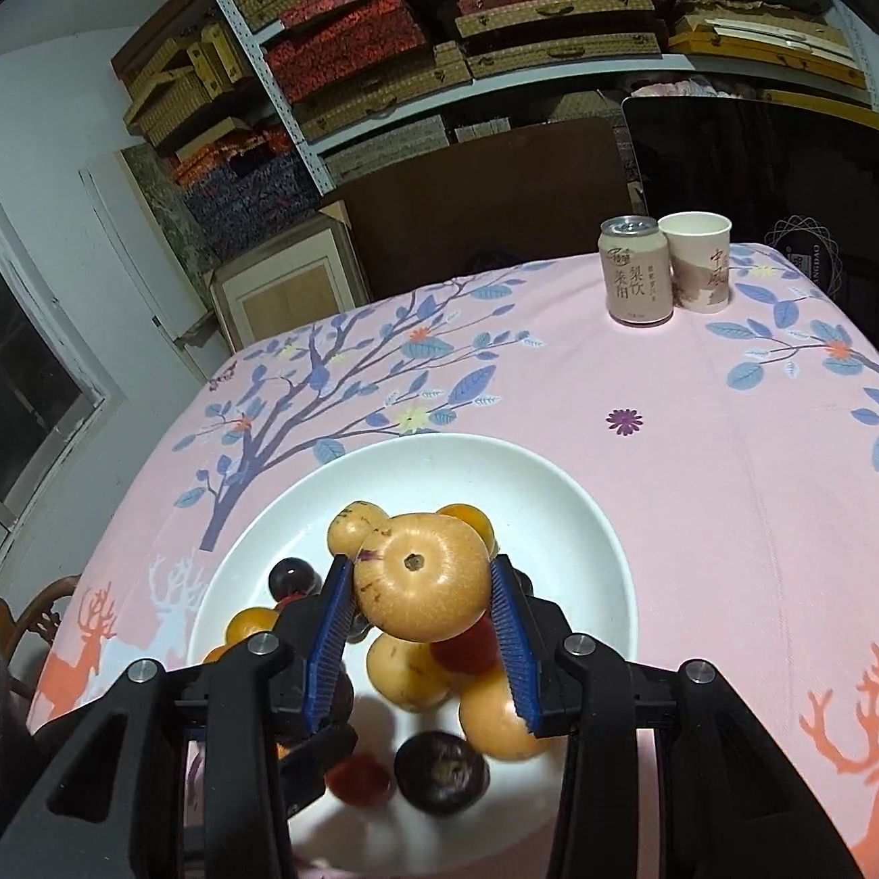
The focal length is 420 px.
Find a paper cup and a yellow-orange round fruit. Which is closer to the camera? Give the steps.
Paper cup: at (700, 261), depth ≈ 27.1 cm
Yellow-orange round fruit: at (420, 584), depth ≈ 10.9 cm
Compare the depths: 10.9 < 27.1
Answer: yellow-orange round fruit
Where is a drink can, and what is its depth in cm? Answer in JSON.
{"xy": [634, 269], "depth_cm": 29.0}
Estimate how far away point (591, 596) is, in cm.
17.8
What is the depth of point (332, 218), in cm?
110.3
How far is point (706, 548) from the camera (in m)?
0.18
